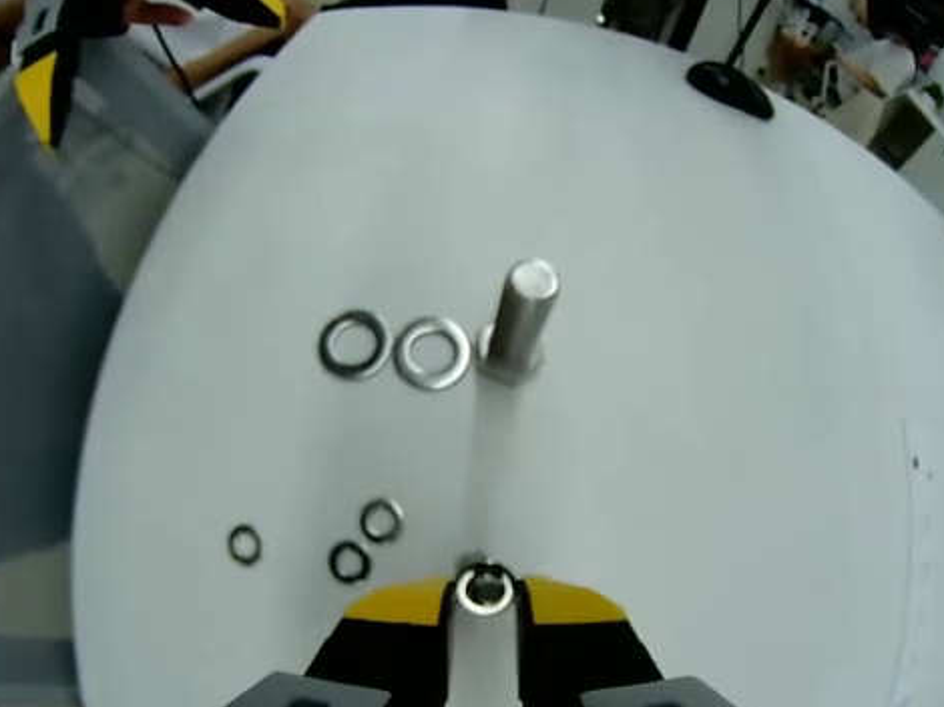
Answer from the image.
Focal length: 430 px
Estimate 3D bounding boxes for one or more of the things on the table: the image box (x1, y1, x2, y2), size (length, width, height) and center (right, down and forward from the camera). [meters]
- silver metal bolt: [476, 259, 560, 386], [0.028, 0.022, 0.066], [0.017, -0.008, 0.168] m

